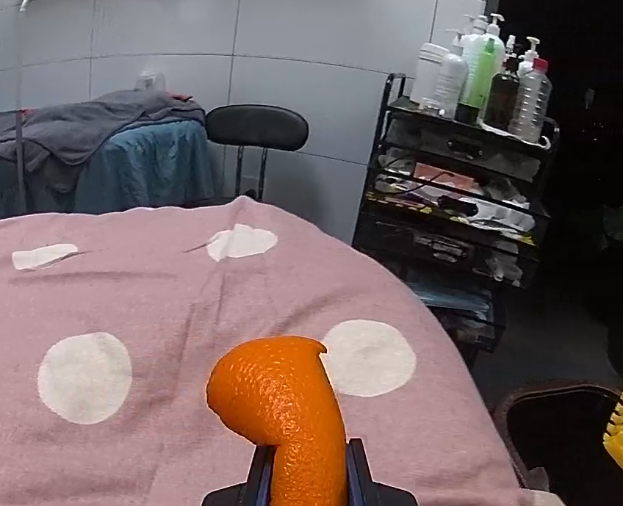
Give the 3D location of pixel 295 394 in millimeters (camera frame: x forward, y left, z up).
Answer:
(113, 4, -36)

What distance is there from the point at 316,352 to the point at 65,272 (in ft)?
1.017

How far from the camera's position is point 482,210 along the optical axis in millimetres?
760

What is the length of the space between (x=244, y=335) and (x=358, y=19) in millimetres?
1200

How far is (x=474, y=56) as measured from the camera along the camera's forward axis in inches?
35.60

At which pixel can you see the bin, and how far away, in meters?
(566, 426), 0.406 meters

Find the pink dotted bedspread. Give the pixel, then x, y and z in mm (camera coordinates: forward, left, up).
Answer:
(15,434), at (212, 180, -100)

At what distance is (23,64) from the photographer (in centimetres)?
152.1

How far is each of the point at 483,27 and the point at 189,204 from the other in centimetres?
90.8

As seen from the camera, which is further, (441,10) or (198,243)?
(441,10)

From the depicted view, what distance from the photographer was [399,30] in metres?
1.202

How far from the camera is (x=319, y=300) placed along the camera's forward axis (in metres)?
0.336

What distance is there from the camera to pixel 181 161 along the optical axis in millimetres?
1169

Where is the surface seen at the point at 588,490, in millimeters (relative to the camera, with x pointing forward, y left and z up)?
(394, -323, -256)

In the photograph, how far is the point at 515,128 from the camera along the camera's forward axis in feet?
2.699

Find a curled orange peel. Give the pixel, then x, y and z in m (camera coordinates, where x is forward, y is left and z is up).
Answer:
(291, 434), at (0.103, 0.005, -0.044)

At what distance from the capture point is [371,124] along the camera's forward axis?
1.333m

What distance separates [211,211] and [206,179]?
907 mm

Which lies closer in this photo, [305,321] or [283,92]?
[305,321]

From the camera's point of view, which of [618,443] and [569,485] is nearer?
[618,443]
